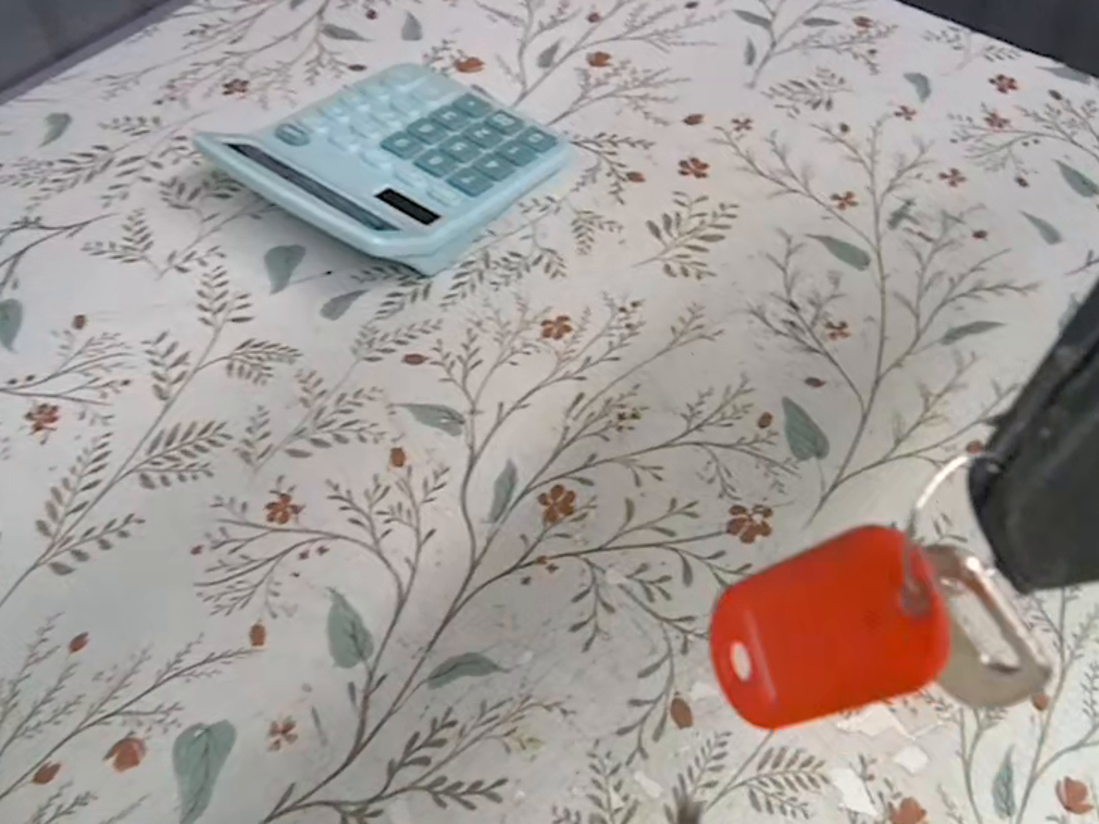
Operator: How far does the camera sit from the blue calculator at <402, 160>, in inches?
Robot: 19.1 in
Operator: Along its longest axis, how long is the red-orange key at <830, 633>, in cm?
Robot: 3.0 cm
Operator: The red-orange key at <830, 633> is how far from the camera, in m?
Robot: 0.126 m
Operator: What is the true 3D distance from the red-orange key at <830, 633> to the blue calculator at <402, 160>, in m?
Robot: 0.413 m
